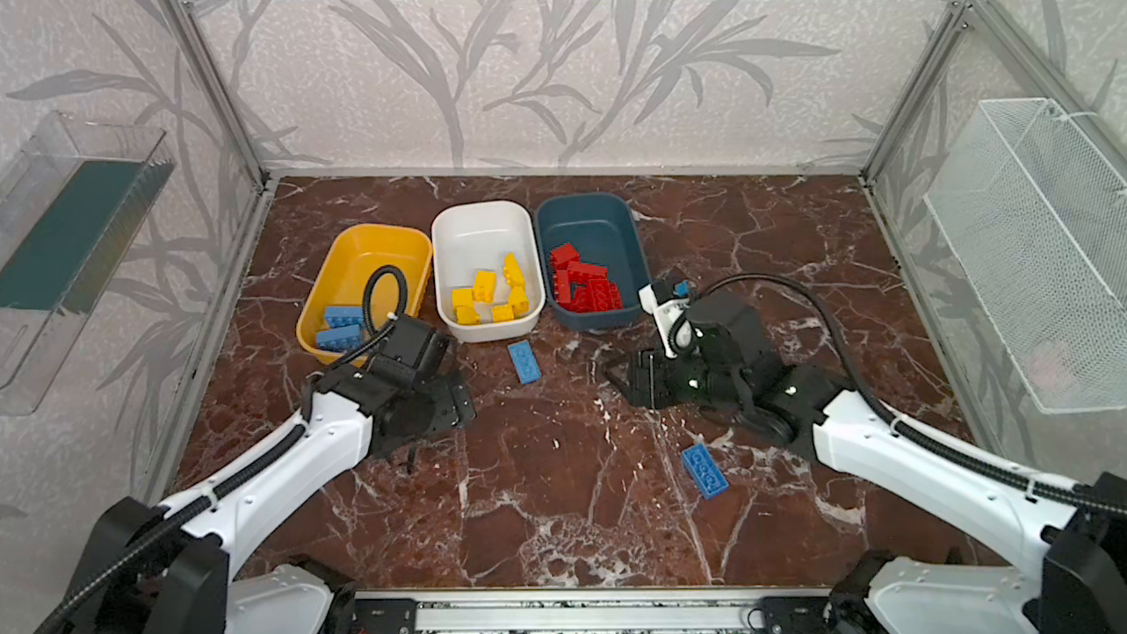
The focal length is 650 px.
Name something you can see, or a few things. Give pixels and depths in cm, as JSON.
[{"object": "blue lego", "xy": [697, 458], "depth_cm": 86.7}, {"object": "blue lego near bins", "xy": [526, 367], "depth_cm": 97.0}, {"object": "red lego cluster", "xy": [581, 287], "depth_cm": 103.8}, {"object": "dark teal plastic bin", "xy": [606, 228], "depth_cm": 113.6}, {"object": "white plastic bin", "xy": [469, 238], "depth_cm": 111.5}]
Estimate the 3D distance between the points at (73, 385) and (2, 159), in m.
0.29
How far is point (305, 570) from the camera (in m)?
0.66
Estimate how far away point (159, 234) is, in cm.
97.6
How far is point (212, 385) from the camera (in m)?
0.95
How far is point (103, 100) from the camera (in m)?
0.85
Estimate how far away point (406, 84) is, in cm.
112.4
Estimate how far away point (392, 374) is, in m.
0.67
